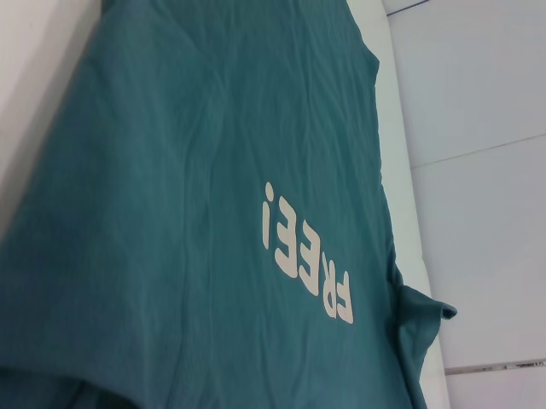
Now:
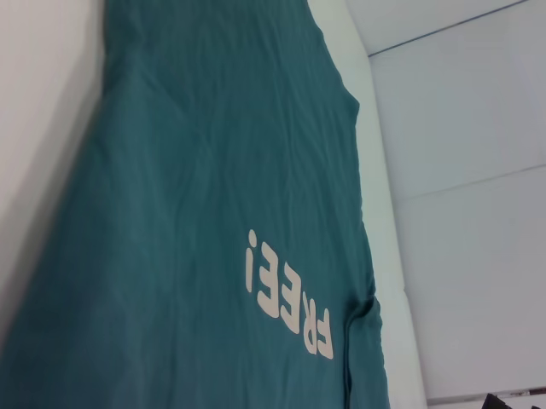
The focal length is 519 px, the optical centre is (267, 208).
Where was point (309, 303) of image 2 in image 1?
[328, 265]
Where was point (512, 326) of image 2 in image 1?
[535, 295]
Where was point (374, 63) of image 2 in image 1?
[392, 22]
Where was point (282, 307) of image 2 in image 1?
[301, 267]
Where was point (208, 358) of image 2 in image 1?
[223, 316]
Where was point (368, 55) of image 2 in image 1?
[387, 14]
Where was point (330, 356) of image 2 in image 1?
[350, 321]
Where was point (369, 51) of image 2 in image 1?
[388, 10]
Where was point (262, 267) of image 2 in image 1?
[279, 224]
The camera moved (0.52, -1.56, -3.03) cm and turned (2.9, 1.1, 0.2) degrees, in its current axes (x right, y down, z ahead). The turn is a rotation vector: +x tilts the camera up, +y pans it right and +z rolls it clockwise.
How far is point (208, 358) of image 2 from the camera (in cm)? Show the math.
Same point in image 1: (223, 316)
Lens distortion: small
Without the rotation = (223, 316) rotated by (-2.9, -1.1, -0.2) degrees = (213, 344)
Disparity in y = 344 - 358 = -14 px
Pixels from centre = 344 - 208 = 136 px
Depth = (focal length * move down - pixels from centre * move ahead) / disparity = (519 * (-1.56) - 136 * (-3.03)) / (-14) = (-809.64 - (-412.08)) / (-14) = -397.56 / (-14) = 28.4 cm
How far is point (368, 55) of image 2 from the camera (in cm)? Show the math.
Same point in image 1: (387, 14)
Lens distortion: small
Without the rotation = (387, 14) rotated by (-2.9, -1.1, -0.2) degrees = (374, 44)
Disparity in y = 44 - 55 = -11 px
Pixels from centre = 44 - 208 = -164 px
Depth = (focal length * move down - pixels from centre * move ahead) / disparity = (519 * (-1.56) - (-164) * (-3.03)) / (-11) = (-809.64 - 496.92) / (-11) = -1306.56 / (-11) = 118.8 cm
